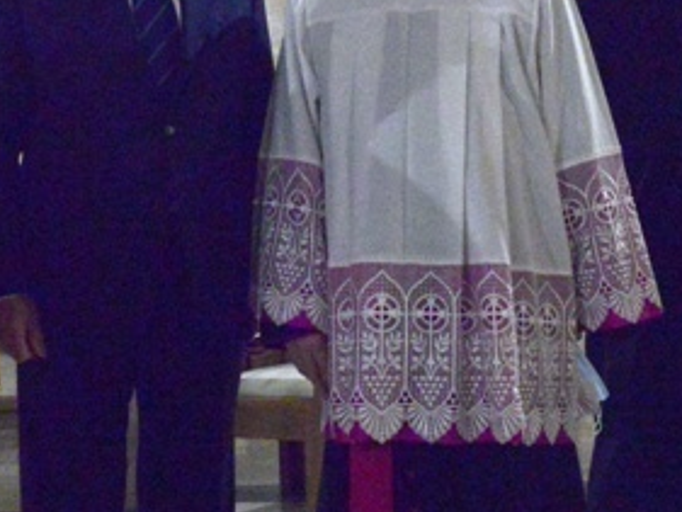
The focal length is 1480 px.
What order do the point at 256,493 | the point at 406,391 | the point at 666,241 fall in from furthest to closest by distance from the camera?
the point at 256,493, the point at 666,241, the point at 406,391

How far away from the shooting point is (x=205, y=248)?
2.54 metres

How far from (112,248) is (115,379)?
22 centimetres

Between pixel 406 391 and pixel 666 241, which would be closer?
pixel 406 391

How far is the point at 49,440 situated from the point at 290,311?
1.52ft

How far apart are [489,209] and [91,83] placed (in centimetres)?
72

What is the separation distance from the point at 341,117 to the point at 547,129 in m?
0.36

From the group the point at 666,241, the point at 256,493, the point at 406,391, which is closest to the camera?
the point at 406,391

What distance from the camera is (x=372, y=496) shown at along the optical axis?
102 inches

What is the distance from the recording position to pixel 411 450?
2.57 metres

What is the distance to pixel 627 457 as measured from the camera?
9.97ft

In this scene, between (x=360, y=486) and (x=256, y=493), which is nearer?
(x=360, y=486)

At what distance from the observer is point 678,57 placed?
3.09 m

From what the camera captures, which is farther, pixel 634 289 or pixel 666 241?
pixel 666 241

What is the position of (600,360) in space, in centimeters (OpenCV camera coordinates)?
(54, 22, 310)

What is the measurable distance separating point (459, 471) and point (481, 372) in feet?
0.62

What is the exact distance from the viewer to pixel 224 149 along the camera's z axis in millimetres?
2618

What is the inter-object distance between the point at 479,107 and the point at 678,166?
0.69 metres

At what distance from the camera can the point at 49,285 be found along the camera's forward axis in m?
2.54

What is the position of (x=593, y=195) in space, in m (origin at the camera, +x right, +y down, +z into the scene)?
(0.44, -0.11, 2.58)

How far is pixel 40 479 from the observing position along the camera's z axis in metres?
2.52

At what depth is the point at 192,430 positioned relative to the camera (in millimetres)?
2533

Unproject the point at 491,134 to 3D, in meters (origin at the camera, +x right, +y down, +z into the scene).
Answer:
(0.26, -0.21, 2.54)
